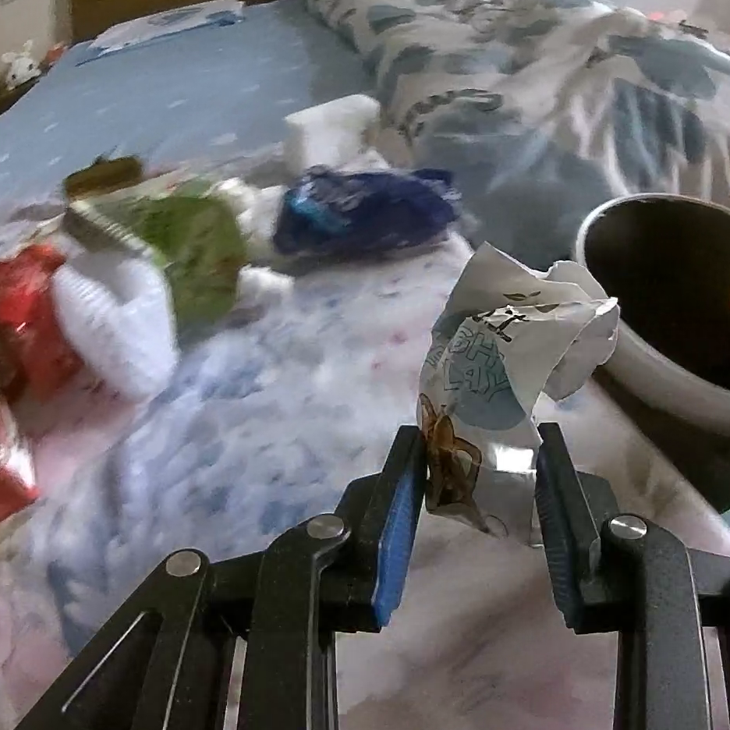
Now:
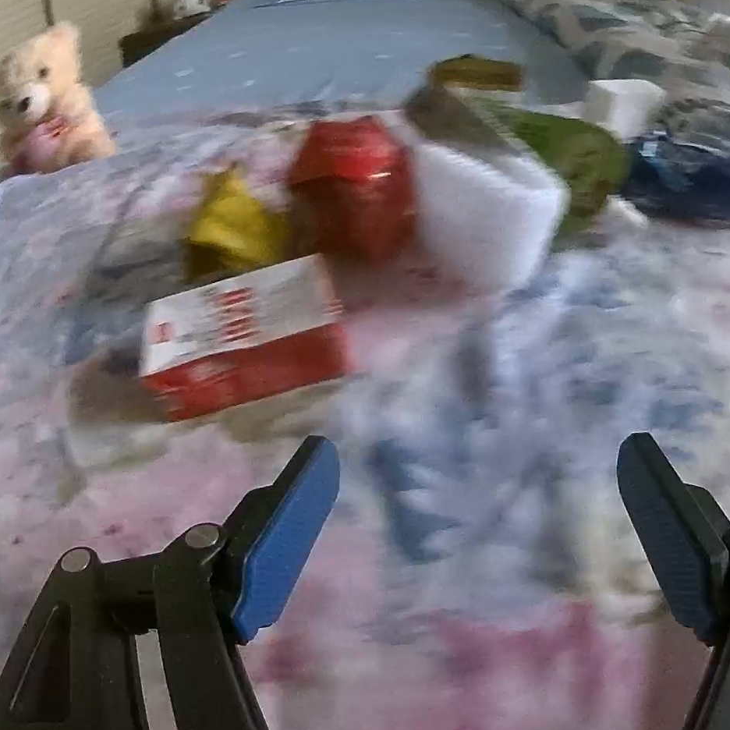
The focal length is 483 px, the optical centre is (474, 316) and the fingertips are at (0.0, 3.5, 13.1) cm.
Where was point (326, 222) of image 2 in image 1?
[13, 359]
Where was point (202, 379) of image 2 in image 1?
out of view
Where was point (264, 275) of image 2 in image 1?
out of view
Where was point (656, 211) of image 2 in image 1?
[326, 259]
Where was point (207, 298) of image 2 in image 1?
out of view
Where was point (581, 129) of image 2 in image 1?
[199, 207]
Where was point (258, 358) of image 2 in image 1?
out of view
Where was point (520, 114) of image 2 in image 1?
[150, 204]
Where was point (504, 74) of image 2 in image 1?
[125, 170]
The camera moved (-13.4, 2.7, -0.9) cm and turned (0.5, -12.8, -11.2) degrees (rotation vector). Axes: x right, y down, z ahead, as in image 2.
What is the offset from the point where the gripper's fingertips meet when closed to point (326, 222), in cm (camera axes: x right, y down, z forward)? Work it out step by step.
Same point in image 1: (13, 359)
Lens distortion: too large to triangulate
Depth by eye ≈ 22.8 cm
Right of the camera ≈ -7.3 cm
Down from the camera ≈ -4.6 cm
Offset = (right, down, depth) - fingertips = (-7.3, -4.6, 22.8) - (0.0, 3.5, 13.1) = (-7.3, -8.1, 9.7) cm
Between the fingers? no
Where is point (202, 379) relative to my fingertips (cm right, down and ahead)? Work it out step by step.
Same point in image 1: out of view, so can't triangulate
Depth by eye ≈ 16.7 cm
Right of the camera ≈ -10.7 cm
Down from the camera ≈ 2.5 cm
Offset = (right, down, depth) - fingertips = (-10.7, 2.5, 16.7) - (0.0, 3.5, 13.1) = (-10.7, -1.0, 3.6) cm
Between the fingers? no
